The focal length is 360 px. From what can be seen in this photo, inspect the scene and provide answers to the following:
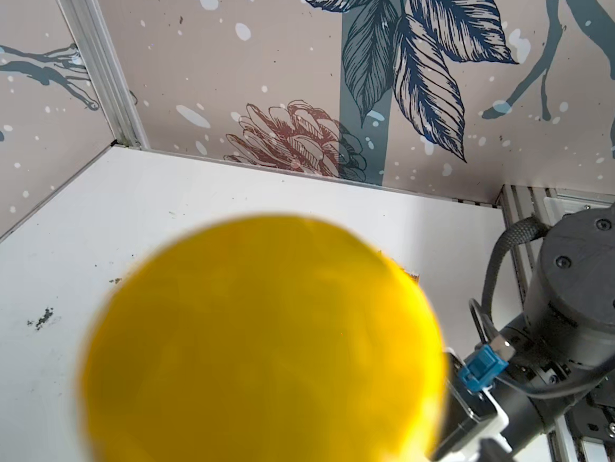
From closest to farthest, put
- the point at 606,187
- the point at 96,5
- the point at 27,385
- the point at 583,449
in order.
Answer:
1. the point at 583,449
2. the point at 27,385
3. the point at 606,187
4. the point at 96,5

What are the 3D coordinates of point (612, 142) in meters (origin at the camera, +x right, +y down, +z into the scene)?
(0.483, -0.130, 0.523)

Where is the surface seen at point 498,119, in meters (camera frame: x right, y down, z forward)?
(0.303, -0.163, 0.545)

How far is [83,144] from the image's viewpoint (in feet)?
2.27

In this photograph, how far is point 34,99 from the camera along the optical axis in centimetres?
60.3

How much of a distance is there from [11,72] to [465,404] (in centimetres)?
69.8

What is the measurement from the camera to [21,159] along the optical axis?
59.5cm

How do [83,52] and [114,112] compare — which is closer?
[83,52]

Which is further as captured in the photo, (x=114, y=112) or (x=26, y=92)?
(x=114, y=112)

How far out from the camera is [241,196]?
605 millimetres

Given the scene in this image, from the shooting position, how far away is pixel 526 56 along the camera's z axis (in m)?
0.48

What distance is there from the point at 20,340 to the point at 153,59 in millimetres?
451

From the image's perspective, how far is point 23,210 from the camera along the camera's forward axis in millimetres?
607

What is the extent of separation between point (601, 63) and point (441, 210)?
0.920 ft

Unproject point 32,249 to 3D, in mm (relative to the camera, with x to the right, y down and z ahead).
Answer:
(-369, 26, 530)

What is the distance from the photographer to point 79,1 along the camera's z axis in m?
0.62

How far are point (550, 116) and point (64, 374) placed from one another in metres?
0.71

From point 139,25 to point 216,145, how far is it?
0.21 meters

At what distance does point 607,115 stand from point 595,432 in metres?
0.43

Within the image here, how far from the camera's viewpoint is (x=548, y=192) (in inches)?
23.59

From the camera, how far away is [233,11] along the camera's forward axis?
0.56m

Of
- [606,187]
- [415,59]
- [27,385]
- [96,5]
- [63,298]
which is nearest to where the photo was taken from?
[27,385]

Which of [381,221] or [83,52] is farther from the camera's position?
[83,52]
